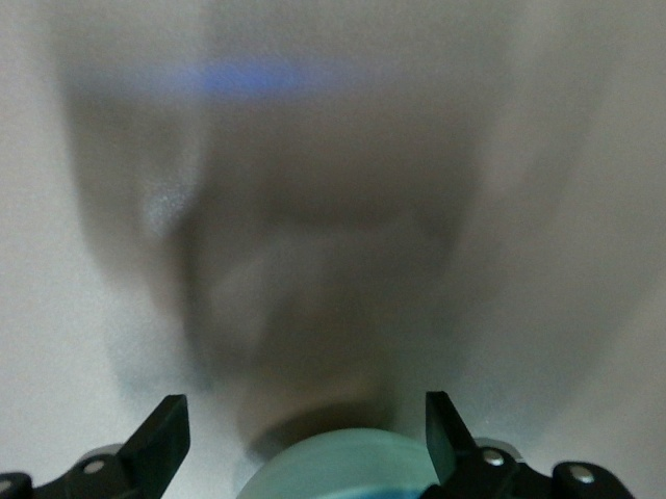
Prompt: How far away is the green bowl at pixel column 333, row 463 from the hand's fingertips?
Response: approx. 2.6 cm

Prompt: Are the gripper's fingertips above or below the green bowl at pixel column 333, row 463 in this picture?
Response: above

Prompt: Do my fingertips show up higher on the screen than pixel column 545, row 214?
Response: no

